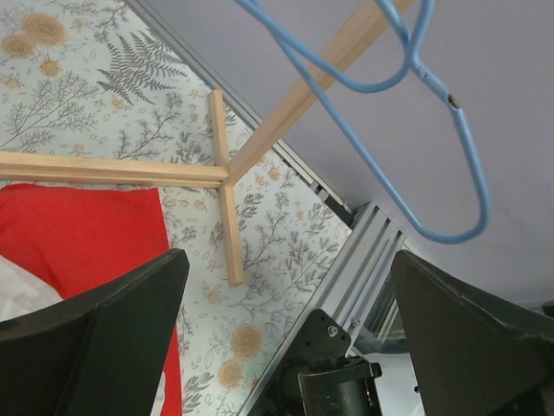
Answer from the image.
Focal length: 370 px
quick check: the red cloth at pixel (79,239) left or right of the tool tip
left
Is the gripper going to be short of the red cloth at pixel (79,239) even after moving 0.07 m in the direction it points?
yes
